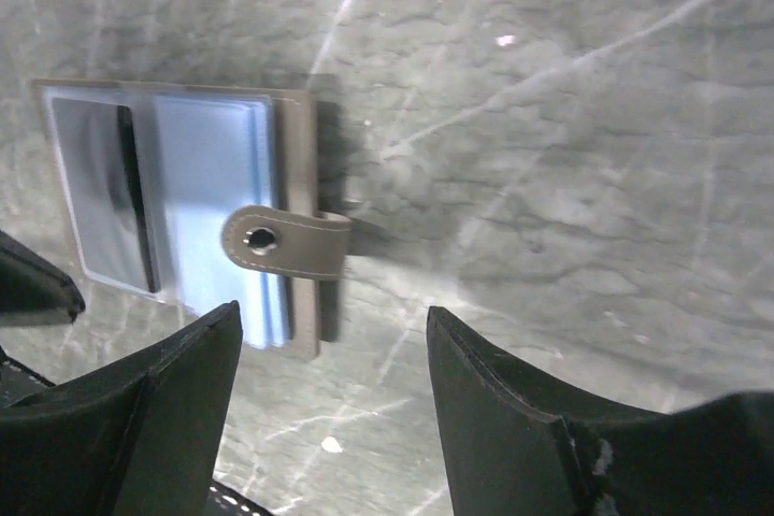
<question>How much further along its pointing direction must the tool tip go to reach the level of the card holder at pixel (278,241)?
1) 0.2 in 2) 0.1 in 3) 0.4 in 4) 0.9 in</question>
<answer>4</answer>
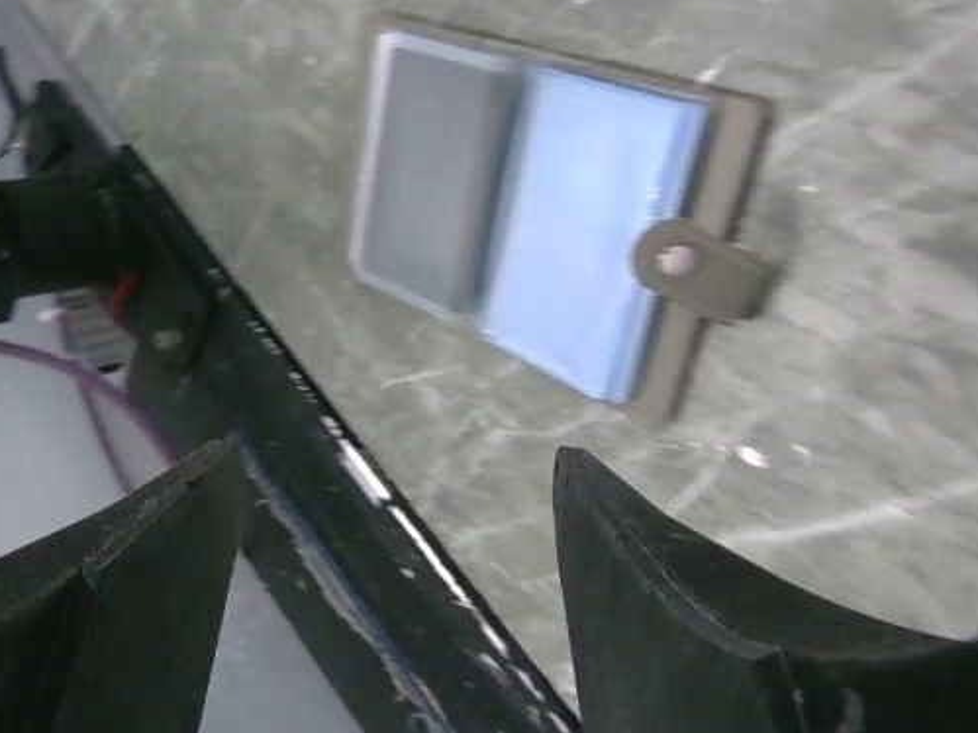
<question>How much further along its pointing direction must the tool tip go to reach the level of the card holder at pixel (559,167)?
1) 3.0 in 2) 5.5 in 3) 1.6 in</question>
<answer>2</answer>
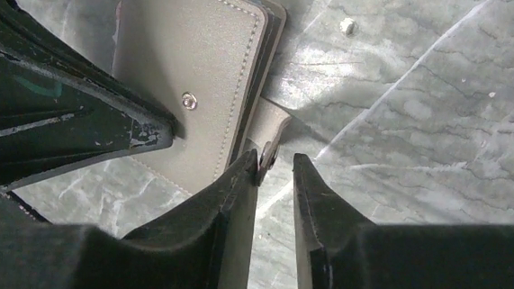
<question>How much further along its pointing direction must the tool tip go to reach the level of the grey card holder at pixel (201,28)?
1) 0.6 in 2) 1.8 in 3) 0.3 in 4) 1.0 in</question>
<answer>2</answer>
